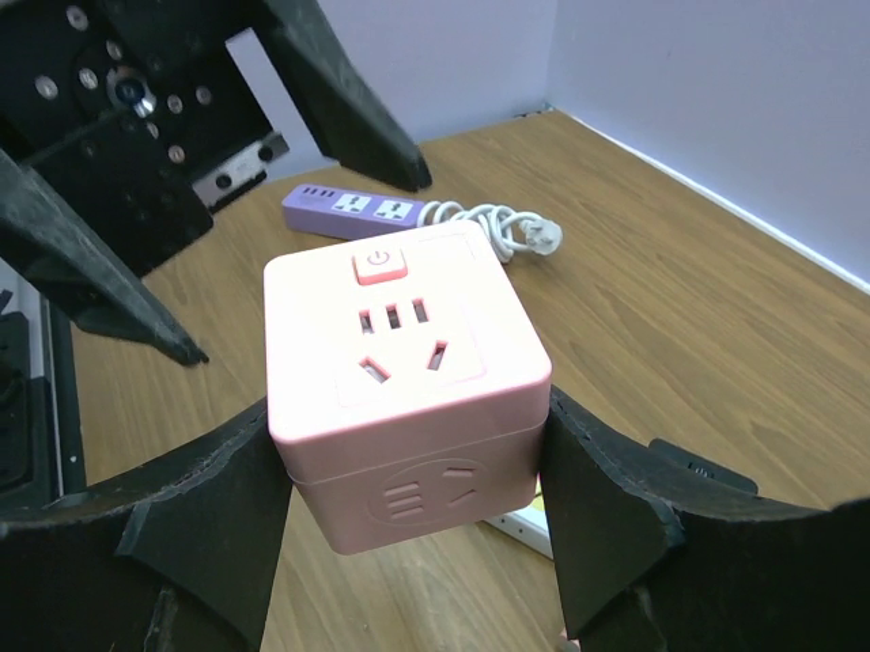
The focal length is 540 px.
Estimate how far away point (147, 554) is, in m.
0.07
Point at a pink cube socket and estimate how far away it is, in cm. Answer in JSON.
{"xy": [408, 379], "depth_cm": 11.4}
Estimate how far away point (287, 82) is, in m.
0.19
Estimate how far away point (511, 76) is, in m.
0.83
